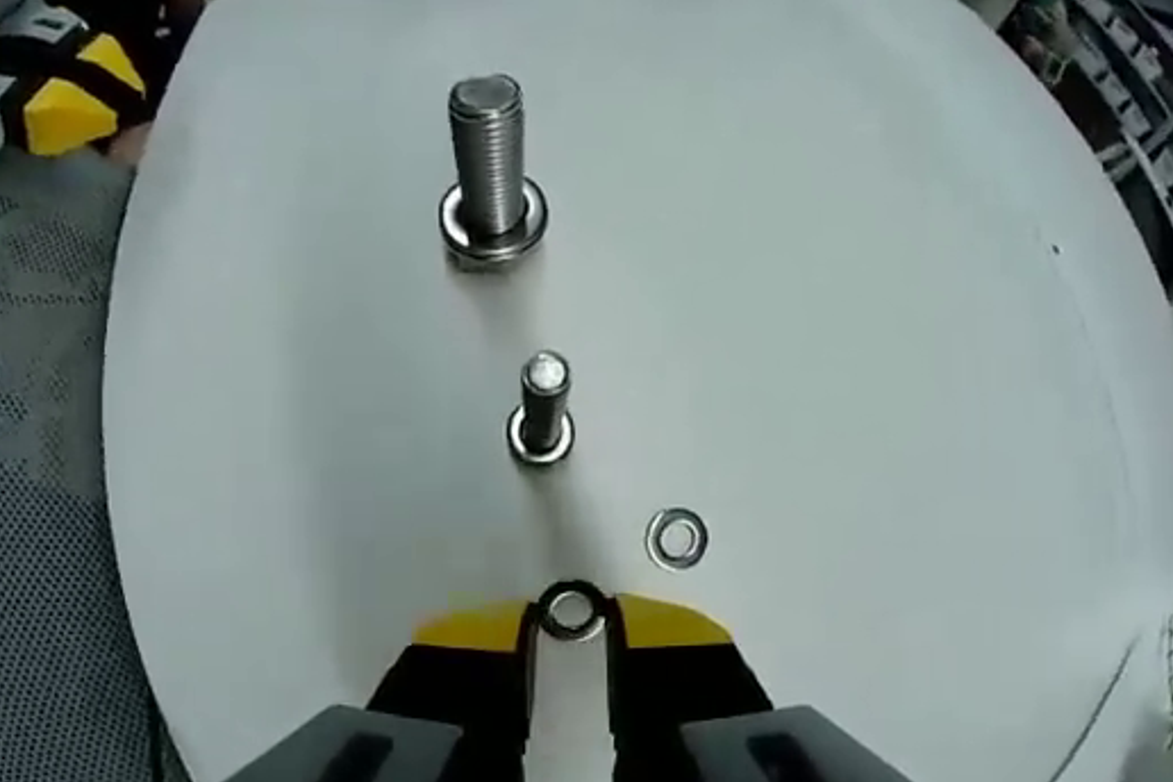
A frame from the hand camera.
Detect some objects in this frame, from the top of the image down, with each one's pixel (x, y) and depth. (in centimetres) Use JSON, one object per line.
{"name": "silver metal bolt", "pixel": [492, 214], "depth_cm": 14.0}
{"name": "silver metal bolt", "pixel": [539, 433], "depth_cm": 12.1}

